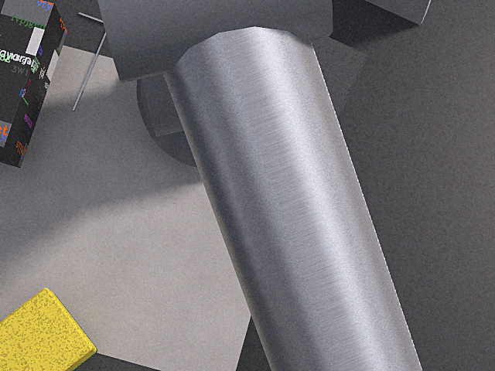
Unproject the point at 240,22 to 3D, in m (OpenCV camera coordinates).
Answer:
(-0.003, -0.077, 0.615)

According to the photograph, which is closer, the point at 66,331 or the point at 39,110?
the point at 66,331

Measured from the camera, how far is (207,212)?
1.123 meters

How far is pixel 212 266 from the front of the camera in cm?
111.4

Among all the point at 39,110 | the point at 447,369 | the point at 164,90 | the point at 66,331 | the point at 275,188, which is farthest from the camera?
the point at 447,369

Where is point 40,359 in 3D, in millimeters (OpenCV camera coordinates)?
(-169, 142, 1062)

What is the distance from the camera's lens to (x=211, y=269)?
1113 millimetres

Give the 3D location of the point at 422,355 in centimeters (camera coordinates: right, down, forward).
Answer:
(22.8, 22.2, 169.5)

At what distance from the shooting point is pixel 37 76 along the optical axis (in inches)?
43.27

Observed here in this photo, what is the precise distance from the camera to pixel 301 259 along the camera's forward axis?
64.1 cm

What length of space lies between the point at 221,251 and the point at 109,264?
0.097 meters

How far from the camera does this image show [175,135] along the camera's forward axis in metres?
1.102

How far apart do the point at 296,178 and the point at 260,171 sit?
0.018 m

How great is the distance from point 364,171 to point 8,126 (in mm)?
770

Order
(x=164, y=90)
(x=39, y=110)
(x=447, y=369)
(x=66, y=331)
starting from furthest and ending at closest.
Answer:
(x=447, y=369), (x=39, y=110), (x=66, y=331), (x=164, y=90)

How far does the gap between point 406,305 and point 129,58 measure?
44.93 inches

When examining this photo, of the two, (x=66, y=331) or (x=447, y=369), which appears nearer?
(x=66, y=331)

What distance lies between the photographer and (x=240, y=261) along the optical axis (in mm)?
659

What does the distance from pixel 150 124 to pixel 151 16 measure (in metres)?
0.501

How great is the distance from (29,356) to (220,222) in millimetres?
447

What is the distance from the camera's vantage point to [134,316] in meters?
1.106

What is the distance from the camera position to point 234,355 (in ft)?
3.603
